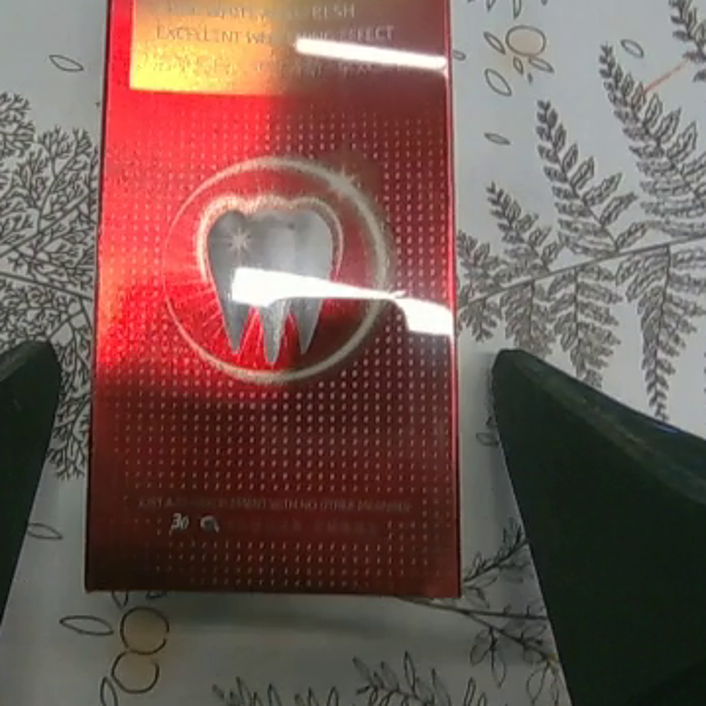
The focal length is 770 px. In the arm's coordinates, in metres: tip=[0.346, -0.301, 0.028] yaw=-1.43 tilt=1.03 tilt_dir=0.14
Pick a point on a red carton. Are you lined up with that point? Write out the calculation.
Red carton: at (276, 439)
Where the gripper would land if it went straight down: (272, 367)
Offset right in the picture ≈ 0.000 m
Offset up in the picture ≈ -0.012 m
Picture right, in the arm's axes = (cos(yaw), sin(yaw)) = (cos(-1.43), sin(-1.43)) = (0.140, -0.990)
Picture up, in the arm's axes = (-sin(yaw), cos(yaw)) = (0.990, 0.140)
Move = offset right × picture right + offset up × picture up = 0.000 × (0.140, -0.990) + (-0.012) × (0.990, 0.140) = (-0.012, -0.002) m
New position = tip + move = (0.346, -0.301) + (-0.012, -0.002) = (0.334, -0.303) m
Distance to move = √((-0.012)² + (-0.002)²) = 0.012 m
Lined up (within 0.02 m)? 0.012 < 0.02, so yes
